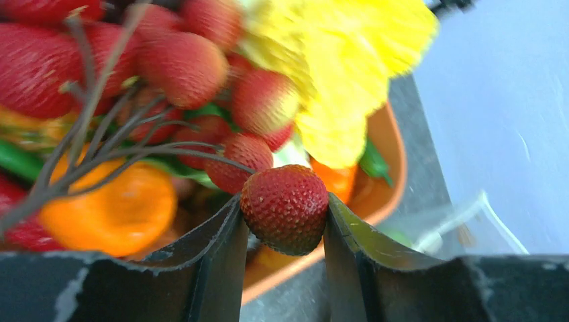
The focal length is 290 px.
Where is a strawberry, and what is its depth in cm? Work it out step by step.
Pixel: (283, 192)
Opposite edges: (284, 166), (284, 253)
Size in pixels = 253 − 166 = 87 px
True size ≈ 3.6 cm
Depth = focal length × true size / size in pixels = 290 × 3.6 / 87 = 12.0 cm
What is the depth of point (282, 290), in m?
0.393
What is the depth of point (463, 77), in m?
0.673
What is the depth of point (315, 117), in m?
0.216
